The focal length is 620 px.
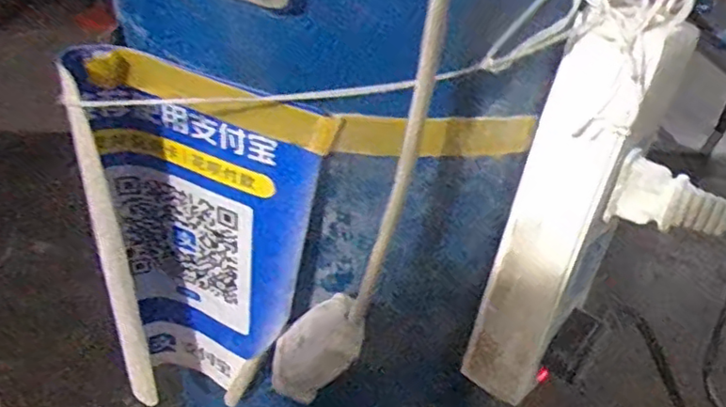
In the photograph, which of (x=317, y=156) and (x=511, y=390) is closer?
(x=317, y=156)

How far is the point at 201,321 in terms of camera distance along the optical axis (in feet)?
0.997

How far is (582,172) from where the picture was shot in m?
0.227

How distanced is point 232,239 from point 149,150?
4.9cm

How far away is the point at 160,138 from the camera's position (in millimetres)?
242

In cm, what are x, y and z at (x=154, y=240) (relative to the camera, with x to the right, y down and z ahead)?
(-9.4, 1.7, 28.0)

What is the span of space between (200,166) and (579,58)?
14.7 cm

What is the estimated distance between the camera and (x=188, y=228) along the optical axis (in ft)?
0.881

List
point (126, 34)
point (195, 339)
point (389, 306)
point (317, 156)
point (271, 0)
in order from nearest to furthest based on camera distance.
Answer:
point (271, 0) → point (317, 156) → point (126, 34) → point (389, 306) → point (195, 339)

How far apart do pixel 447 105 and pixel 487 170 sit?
0.133ft

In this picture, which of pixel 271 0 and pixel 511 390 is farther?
pixel 511 390

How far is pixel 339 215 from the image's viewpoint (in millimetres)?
238

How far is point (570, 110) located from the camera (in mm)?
223

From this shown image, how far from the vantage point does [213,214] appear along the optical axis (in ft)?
0.841

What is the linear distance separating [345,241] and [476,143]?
0.063 meters

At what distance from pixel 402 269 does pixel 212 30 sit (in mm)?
118

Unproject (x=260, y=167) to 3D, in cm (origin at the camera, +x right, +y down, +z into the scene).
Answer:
(-3.8, -1.3, 23.3)

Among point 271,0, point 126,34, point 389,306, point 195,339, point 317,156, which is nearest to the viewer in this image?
point 271,0

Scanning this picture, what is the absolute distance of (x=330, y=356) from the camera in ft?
0.785

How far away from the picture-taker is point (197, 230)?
0.877 feet

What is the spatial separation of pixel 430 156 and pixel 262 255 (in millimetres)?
85

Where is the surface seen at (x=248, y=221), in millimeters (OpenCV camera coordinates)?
(-46, 7, 251)

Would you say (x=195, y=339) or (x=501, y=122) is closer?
(x=501, y=122)
